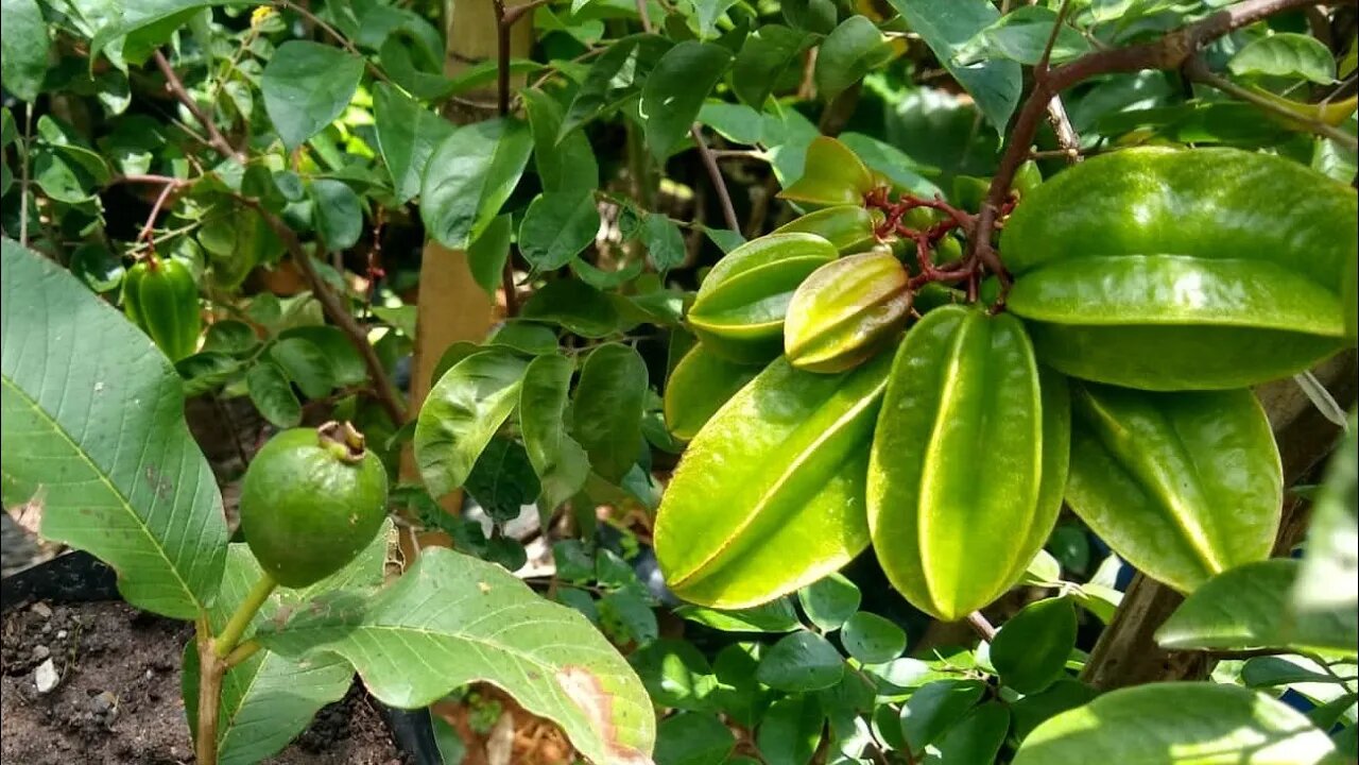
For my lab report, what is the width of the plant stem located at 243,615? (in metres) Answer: The true width of the plant stem located at 243,615 is 0.004 metres.
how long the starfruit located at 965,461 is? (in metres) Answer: Physically, the starfruit located at 965,461 is about 0.084 metres in length.
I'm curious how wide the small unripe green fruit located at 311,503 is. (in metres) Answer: The true width of the small unripe green fruit located at 311,503 is 0.038 metres.
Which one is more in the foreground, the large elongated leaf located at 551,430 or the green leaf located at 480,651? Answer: Between the green leaf located at 480,651 and the large elongated leaf located at 551,430, the nearer to the camera turns out to be the green leaf.
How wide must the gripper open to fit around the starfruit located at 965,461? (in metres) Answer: The width of the starfruit located at 965,461 is 0.053 metres.
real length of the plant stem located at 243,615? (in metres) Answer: Tip to tip, the plant stem located at 243,615 measures about 0.028 metres.
